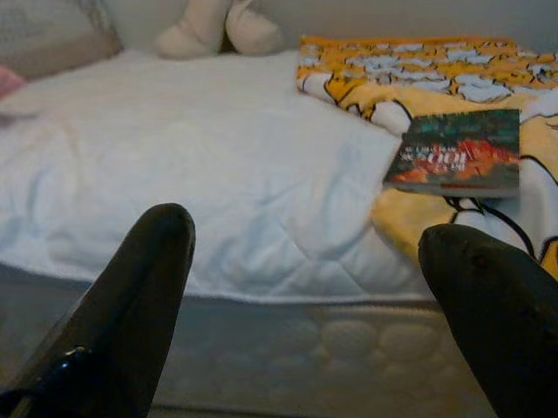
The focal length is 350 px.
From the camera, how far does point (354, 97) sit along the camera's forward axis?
0.655m

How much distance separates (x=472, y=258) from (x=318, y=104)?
695 millimetres

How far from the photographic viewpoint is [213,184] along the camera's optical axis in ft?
1.525

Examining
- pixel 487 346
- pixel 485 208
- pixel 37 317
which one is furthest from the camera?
pixel 37 317

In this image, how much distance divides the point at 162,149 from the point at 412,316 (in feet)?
1.387

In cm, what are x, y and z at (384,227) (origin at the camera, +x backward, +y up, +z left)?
(-37.6, -2.2, -11.2)

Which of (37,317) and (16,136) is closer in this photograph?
(37,317)

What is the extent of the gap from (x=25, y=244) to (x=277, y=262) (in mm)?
297

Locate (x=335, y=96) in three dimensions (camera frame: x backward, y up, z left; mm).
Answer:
(-702, 221, -112)

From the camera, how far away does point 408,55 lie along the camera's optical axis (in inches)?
43.57

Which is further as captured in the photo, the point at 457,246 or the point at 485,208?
the point at 485,208

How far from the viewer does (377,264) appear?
1.231ft

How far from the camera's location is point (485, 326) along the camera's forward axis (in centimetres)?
7.4

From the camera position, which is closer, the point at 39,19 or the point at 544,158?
the point at 544,158

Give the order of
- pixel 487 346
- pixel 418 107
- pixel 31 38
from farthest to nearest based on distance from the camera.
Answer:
pixel 31 38, pixel 418 107, pixel 487 346

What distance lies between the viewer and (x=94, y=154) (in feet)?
1.771

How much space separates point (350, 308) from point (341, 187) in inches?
5.69

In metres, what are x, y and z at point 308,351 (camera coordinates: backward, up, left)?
(-0.415, -0.169, -0.035)

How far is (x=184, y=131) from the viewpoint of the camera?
2.034 feet

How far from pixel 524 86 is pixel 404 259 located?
620mm

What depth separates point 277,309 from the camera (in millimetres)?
387

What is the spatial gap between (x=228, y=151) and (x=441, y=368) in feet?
1.312

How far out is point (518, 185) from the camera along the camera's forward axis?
0.355 meters
